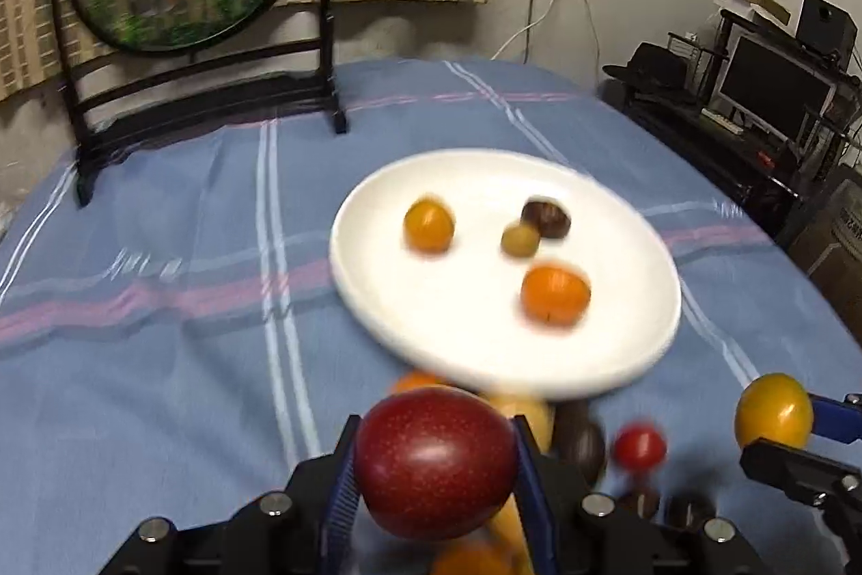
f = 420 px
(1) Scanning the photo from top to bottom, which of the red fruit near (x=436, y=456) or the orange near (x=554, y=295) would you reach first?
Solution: The orange.
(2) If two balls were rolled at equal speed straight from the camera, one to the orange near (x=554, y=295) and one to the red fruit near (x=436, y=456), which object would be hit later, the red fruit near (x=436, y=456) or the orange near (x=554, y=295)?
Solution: The orange.
